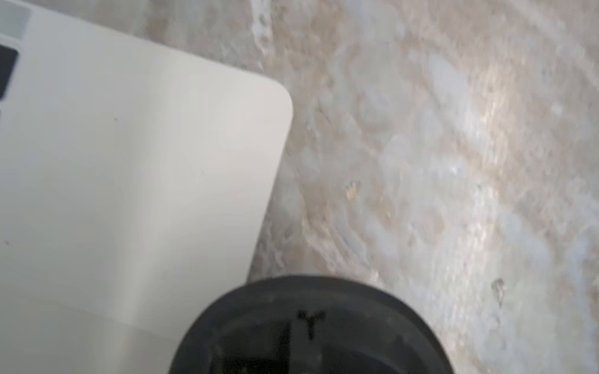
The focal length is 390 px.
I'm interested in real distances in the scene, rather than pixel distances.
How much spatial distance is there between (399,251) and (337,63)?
0.219ft

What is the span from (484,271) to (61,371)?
0.144 m

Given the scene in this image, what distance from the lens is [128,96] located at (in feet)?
0.452

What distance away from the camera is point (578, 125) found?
13.9 cm

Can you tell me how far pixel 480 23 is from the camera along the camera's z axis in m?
0.141

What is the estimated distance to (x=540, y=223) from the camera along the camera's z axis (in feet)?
0.452

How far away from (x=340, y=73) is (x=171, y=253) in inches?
3.25

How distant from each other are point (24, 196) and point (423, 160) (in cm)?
13.6

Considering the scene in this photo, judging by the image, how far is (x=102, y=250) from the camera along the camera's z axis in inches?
5.25

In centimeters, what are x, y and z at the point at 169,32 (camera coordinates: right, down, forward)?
(-4.7, -5.2, 14.1)

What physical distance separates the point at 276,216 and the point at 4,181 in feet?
0.298

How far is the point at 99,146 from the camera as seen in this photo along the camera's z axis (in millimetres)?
136

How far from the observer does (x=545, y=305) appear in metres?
0.137

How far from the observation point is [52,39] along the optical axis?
0.139m

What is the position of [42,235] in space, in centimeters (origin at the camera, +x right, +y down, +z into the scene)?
(-8.4, 1.5, 13.3)

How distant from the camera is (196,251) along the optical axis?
13.4cm

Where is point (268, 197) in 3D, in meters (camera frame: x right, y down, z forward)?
(-0.011, 0.003, 0.135)

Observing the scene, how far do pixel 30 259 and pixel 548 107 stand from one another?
0.186 meters
